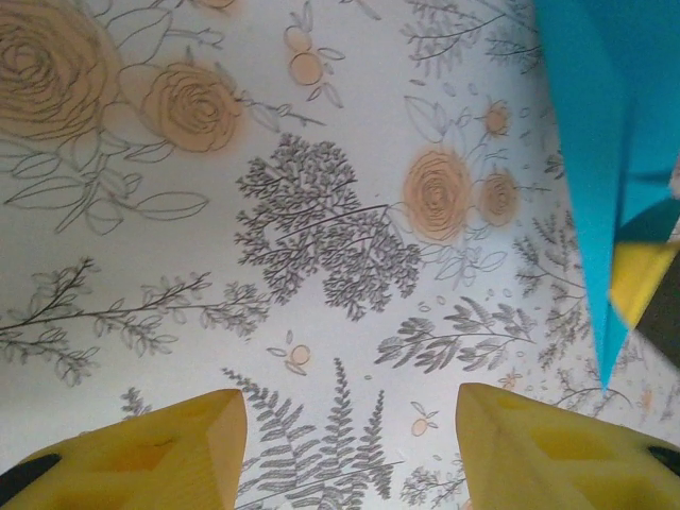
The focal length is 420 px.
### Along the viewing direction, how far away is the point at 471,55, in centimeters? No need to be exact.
19

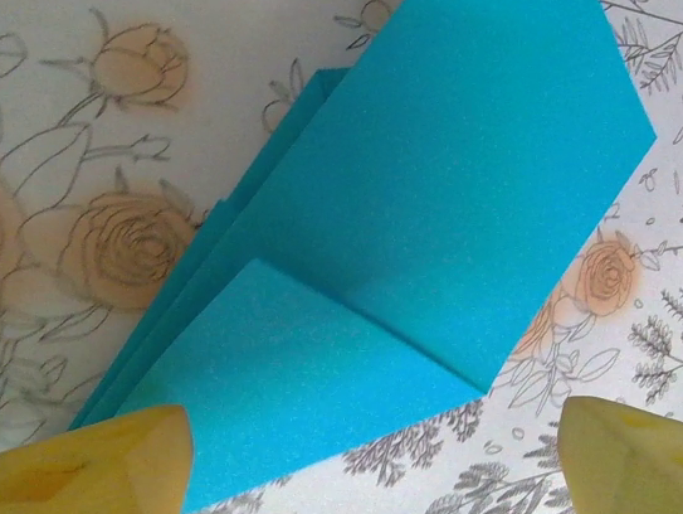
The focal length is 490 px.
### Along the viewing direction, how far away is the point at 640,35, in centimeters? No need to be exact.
16

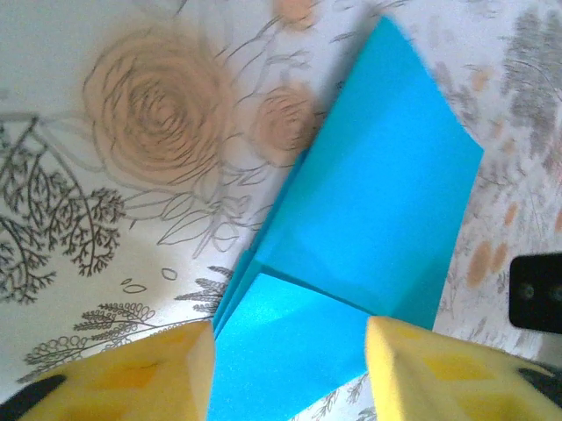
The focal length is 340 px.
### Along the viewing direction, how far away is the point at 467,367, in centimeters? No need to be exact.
7

